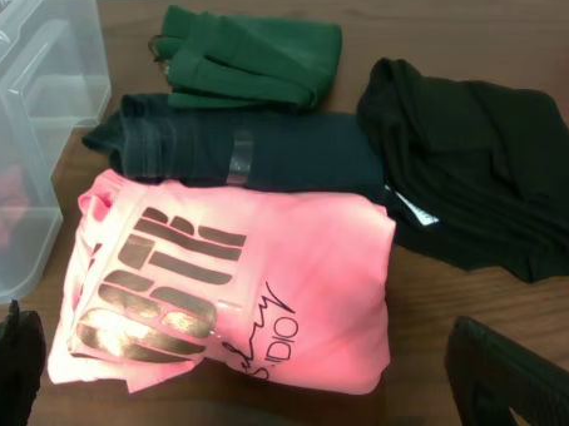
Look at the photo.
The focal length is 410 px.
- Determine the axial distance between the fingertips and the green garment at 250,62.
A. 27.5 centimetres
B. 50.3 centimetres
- A
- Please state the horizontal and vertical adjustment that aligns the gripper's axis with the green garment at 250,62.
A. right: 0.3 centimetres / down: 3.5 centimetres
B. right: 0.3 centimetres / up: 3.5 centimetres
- B
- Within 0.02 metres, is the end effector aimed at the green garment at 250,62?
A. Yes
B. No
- B
